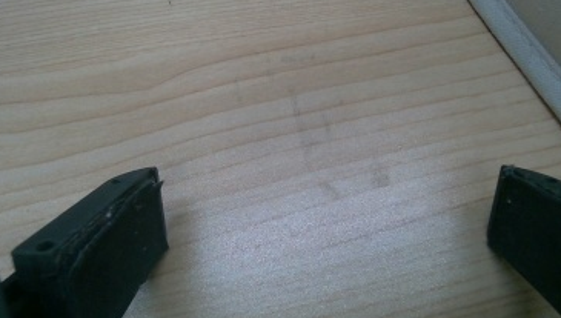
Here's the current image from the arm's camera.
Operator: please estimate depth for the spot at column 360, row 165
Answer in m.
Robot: 0.104 m
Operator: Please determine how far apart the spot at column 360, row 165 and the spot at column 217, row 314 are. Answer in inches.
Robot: 2.3 in
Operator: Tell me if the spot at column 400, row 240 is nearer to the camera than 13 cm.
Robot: yes
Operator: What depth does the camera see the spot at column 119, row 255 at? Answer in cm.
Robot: 6.5 cm
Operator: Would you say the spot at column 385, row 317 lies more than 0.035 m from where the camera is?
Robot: yes
